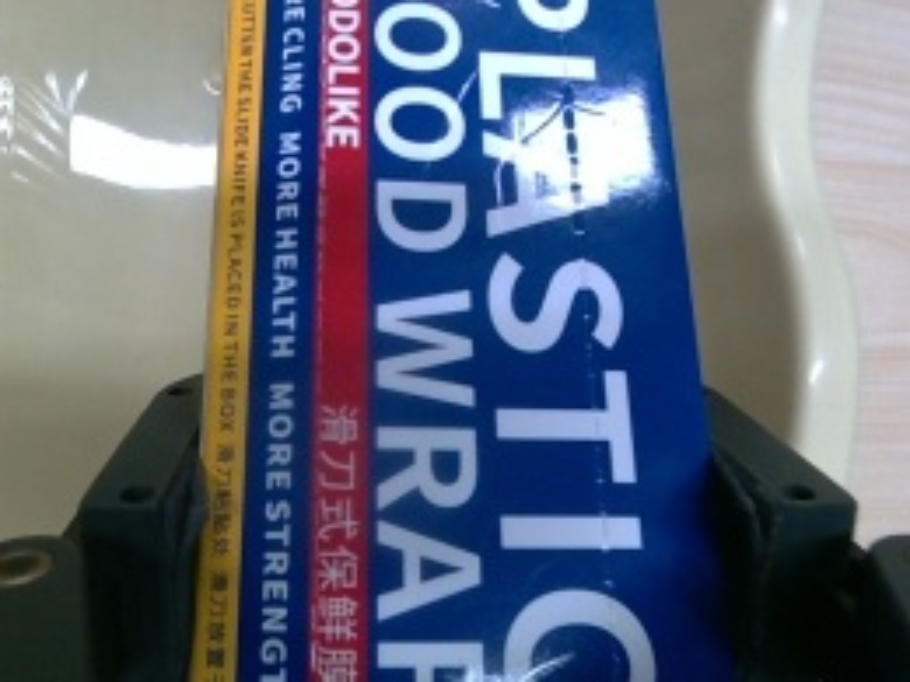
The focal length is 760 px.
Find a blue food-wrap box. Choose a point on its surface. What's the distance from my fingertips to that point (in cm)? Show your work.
Where the fingertips would meet: at (418, 428), depth ~ 11.4 cm
Blue food-wrap box: at (460, 627), depth ~ 7.8 cm
Ahead = object depth - fingertip depth = 7.8 - 11.4 = -3.6 cm
Right of the fingertips ~ 0.1 cm
Down from the fingertips ~ 1.8 cm
Straight-line distance = sqrt(ahead**2 + right**2 + down**2) = sqrt((-3.6)**2 + 0.1**2 + 1.8**2) = 4.0 cm
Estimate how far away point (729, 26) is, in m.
0.112
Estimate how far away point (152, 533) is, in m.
0.073
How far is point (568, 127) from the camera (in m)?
0.093
